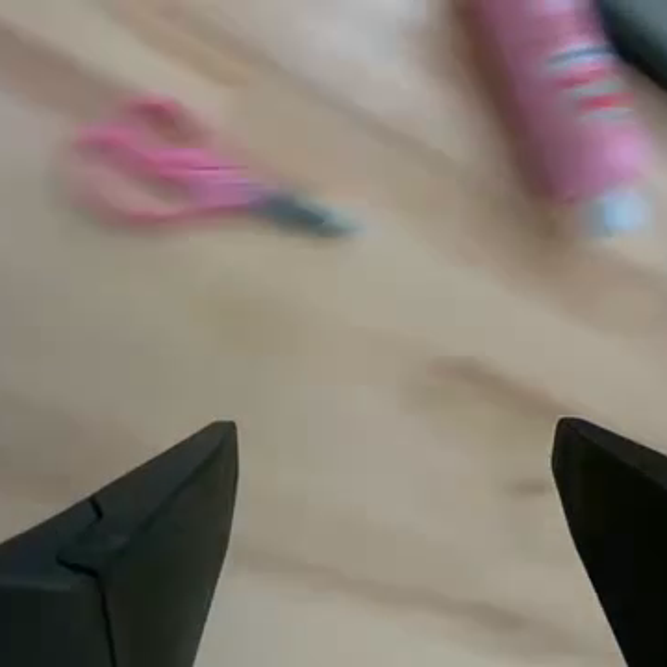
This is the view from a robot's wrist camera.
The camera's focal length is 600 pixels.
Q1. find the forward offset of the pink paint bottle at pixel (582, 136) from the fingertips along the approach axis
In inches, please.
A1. 8.7 in forward.

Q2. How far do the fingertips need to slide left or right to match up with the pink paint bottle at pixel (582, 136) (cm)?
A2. 11.0 cm to the right or so.

